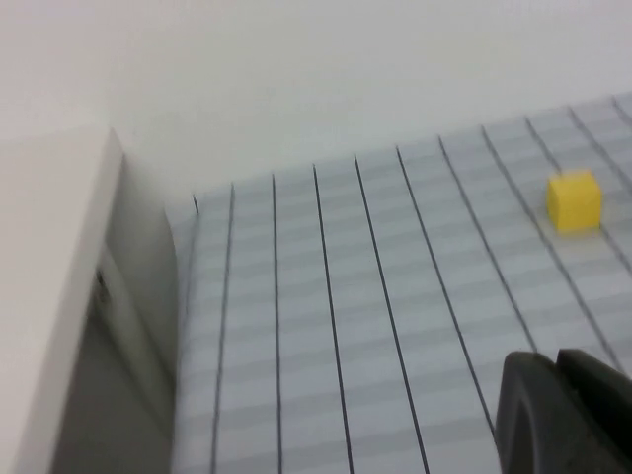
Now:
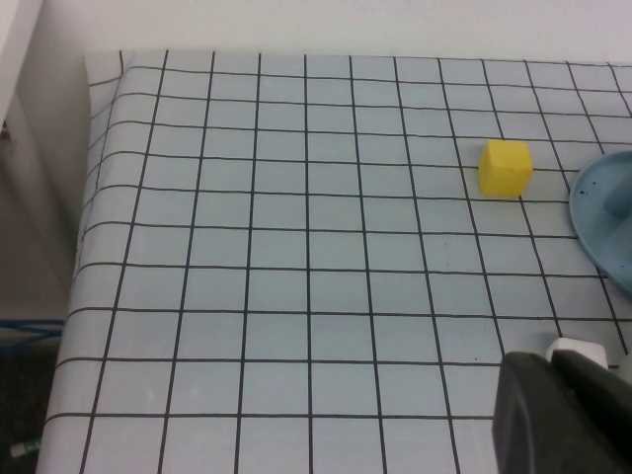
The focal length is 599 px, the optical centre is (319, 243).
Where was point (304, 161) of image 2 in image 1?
[372, 240]
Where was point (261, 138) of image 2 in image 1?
[327, 230]
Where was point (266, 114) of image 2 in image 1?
[328, 209]
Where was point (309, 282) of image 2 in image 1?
[400, 349]
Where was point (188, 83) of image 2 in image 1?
[254, 203]
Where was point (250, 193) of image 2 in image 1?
[326, 279]
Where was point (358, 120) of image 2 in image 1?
[416, 194]
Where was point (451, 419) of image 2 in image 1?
hidden
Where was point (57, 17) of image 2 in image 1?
[135, 177]
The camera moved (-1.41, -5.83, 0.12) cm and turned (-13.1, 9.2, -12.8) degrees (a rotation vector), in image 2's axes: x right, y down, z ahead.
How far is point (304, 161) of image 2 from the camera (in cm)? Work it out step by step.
In image 1: (372, 240)
Lens distortion: small
With the camera's turn undone = (372, 240) rotated by (13.1, -9.2, 12.8) degrees = (291, 103)
Shift in y = 103 - 161 = -58 px
Pixels from centre = 103 - 243 = -140 px
Depth = (focal length × move down - pixels from centre × move ahead) / shift = (599 × (-5.83) - (-140) × 0.12) / (-58) = (-3492.17 - (-16.8)) / (-58) = -3475.37 / (-58) = 59.9 cm
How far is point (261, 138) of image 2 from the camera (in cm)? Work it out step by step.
In image 1: (327, 230)
Lens distortion: small
With the camera's turn undone = (327, 230) rotated by (13.1, -9.2, 12.8) degrees = (248, 81)
Shift in y = 81 - 138 = -57 px
Pixels from centre = 81 - 243 = -162 px
Depth = (focal length × move down - pixels from centre × move ahead) / shift = (599 × (-5.83) - (-162) × 0.12) / (-57) = (-3492.17 - (-19.44)) / (-57) = -3472.73 / (-57) = 60.9 cm
